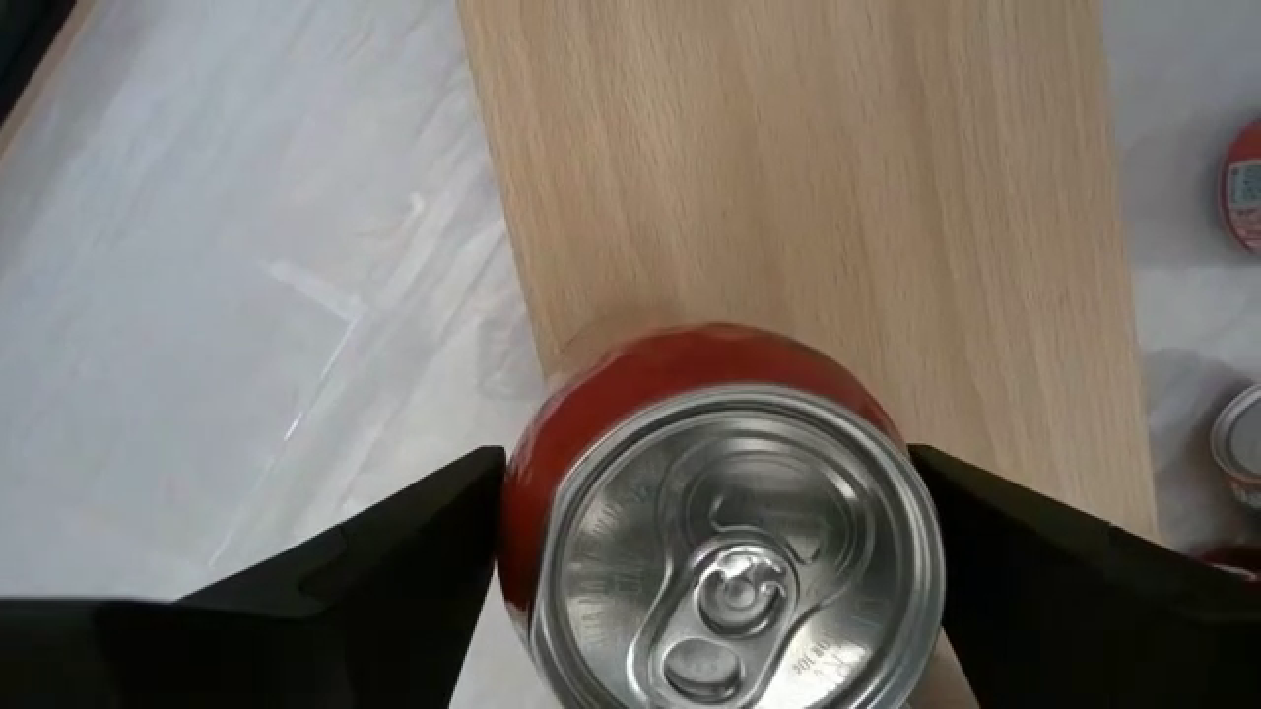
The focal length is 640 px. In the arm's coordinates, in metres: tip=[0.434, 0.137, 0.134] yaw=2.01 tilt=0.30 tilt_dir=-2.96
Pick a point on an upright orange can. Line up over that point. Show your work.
Upright orange can: at (720, 552)
Where the gripper would land: (695, 472)
Error right in the picture: about -0.003 m
Error up in the picture: about -0.003 m
Picture right, in the arm's axes = (cos(yaw), sin(yaw)) = (cos(2.01), sin(2.01)) = (-0.425, 0.905)
Picture up, in the arm's axes = (-sin(yaw), cos(yaw)) = (-0.905, -0.425)
Move = error right * picture right + error up * picture up = -0.003 * (-0.425, 0.905) + (-0.003) * (-0.905, -0.425) = (0.004, -0.001) m
Goal = tip + move = (0.434, 0.137) + (0.004, -0.001) = (0.438, 0.136) m
Distance to move = sqrt(0.004^2 + (-0.001)^2) = 0.004 m
Lined up before the move (within 0.02 m)? 0.004 < 0.02, so yes
